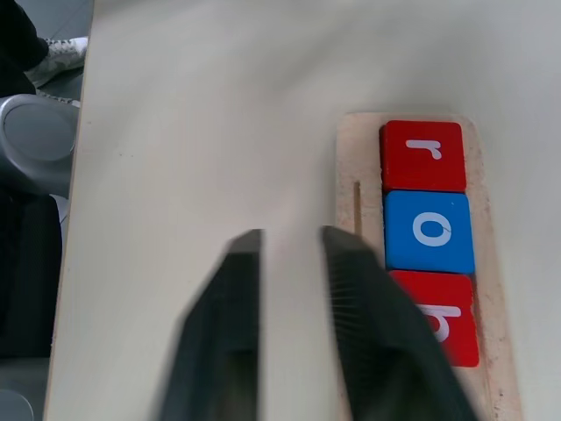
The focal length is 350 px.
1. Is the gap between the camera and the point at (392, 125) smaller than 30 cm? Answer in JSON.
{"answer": true}
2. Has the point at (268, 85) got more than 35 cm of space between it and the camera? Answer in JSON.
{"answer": false}
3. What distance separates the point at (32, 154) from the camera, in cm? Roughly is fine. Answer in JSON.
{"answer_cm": 32}
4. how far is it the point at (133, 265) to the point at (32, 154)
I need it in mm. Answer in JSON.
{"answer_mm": 246}
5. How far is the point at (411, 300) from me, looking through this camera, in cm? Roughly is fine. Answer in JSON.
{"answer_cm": 7}
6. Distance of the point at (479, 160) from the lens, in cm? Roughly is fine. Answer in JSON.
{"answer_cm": 14}
